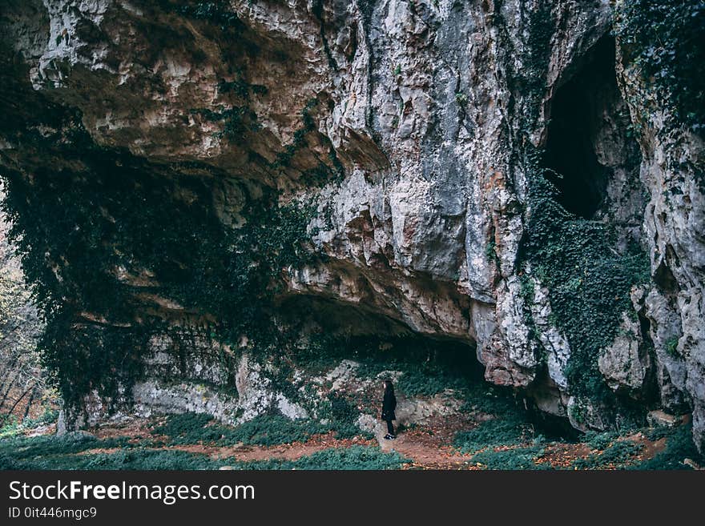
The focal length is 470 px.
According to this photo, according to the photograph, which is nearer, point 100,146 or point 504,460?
point 504,460

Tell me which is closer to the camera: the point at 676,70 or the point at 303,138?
the point at 676,70

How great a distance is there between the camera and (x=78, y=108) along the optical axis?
39.5ft

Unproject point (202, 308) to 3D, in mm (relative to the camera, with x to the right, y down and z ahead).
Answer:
(-4602, 1399, 14281)

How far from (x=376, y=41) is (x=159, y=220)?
8569mm

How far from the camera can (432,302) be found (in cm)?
1062

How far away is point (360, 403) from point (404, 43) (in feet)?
27.4

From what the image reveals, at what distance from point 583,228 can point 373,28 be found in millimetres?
5734

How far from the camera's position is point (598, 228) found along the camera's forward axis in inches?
354

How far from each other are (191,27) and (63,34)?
2926mm

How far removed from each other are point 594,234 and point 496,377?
340 cm

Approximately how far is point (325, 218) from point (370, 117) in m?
2.86

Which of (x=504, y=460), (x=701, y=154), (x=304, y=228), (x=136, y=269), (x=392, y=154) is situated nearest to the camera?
(x=701, y=154)

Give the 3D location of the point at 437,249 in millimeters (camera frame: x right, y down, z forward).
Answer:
(1754, -283, 9672)

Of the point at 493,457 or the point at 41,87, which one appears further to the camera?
the point at 41,87

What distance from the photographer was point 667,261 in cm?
698

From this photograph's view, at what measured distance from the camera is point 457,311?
10.5 m

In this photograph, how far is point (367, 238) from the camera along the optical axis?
10703 millimetres

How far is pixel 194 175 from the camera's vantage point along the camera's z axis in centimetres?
1346

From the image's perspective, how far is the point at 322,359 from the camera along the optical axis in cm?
1359

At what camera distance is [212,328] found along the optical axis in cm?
1485

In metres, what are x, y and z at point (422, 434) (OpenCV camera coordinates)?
(1.58, 3.86, 10.51)

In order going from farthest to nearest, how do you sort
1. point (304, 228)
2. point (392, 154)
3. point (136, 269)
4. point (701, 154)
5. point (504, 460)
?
point (136, 269) → point (304, 228) → point (392, 154) → point (504, 460) → point (701, 154)
